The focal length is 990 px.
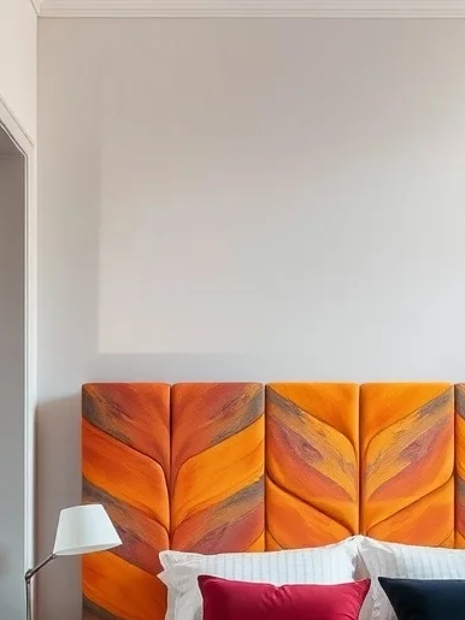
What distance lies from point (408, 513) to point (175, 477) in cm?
89

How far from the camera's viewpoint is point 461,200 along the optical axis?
12.8 feet

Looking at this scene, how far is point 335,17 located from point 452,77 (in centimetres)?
51

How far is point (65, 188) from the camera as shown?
3963mm

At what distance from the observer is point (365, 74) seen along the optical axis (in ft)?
13.1

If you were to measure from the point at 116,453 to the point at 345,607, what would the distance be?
1.07 meters

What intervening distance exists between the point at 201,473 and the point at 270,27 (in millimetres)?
1762

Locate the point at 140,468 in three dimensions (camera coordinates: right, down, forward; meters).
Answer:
(-0.34, 0.59, 3.70)

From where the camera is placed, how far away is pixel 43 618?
375cm

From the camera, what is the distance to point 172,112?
13.1 ft

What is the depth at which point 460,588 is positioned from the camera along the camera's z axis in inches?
126

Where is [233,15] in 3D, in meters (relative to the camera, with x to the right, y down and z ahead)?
(0.01, -1.14, 4.03)

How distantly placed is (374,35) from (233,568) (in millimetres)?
2137

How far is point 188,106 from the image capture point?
4.00 m

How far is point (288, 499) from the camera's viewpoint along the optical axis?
3691mm

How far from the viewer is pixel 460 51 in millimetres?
4001

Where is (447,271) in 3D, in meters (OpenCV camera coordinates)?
(0.84, -0.15, 3.88)

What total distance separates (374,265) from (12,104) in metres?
1.44
